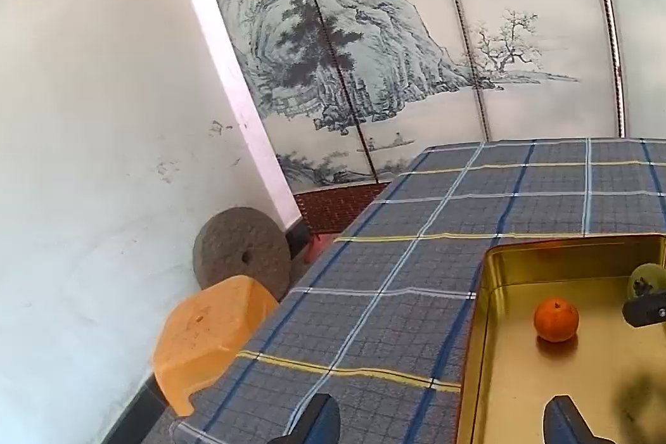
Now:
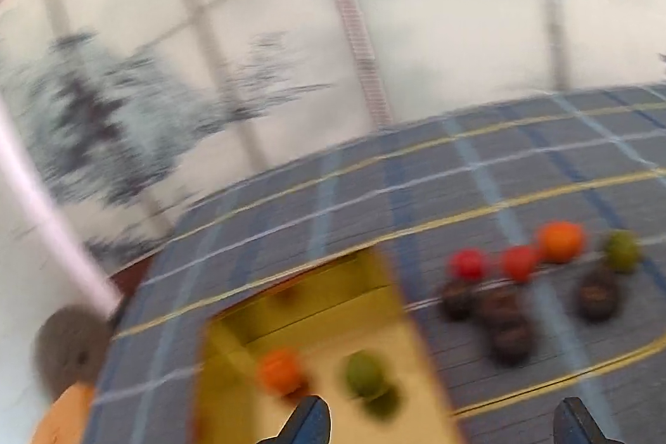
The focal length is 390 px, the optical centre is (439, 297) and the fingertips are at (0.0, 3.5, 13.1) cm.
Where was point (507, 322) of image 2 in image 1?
out of view
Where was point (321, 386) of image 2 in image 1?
[584, 345]
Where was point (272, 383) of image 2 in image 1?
[545, 327]
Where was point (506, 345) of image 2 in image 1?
out of view
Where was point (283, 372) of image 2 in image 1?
[563, 319]
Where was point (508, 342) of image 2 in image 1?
out of view
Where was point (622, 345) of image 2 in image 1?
out of view
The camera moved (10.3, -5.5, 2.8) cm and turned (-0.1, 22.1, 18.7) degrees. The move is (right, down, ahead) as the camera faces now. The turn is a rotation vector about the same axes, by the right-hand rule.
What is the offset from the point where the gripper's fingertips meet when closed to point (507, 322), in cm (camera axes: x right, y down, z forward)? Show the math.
In image 1: out of view, so can't triangulate
Estimated depth ≈ 27.3 cm
Right of the camera = (x − centre x) × depth / focal length = (507 − 439) × 27.3 / 390 = 4.8 cm
Down from the camera = (y − centre y) × depth / focal length = (322 − 297) × 27.3 / 390 = 1.8 cm
From the fingertips = (right, down, depth) − fingertips = (4.8, 1.8, 27.3) − (0.0, 3.5, 13.1) = (4.8, -1.7, 14.2) cm
Would the fingertips close on that exact spot? no
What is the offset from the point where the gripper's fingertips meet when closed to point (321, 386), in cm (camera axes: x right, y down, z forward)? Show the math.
In image 1: (584, 345)
Lens distortion: too large to triangulate
Estimated depth ≈ 29.5 cm
Right of the camera ≈ -9.4 cm
Down from the camera ≈ 7.1 cm
From the fingertips = (right, down, depth) − fingertips = (-9.4, 7.1, 29.5) − (0.0, 3.5, 13.1) = (-9.4, 3.6, 16.4) cm
Would the fingertips close on that exact spot? no
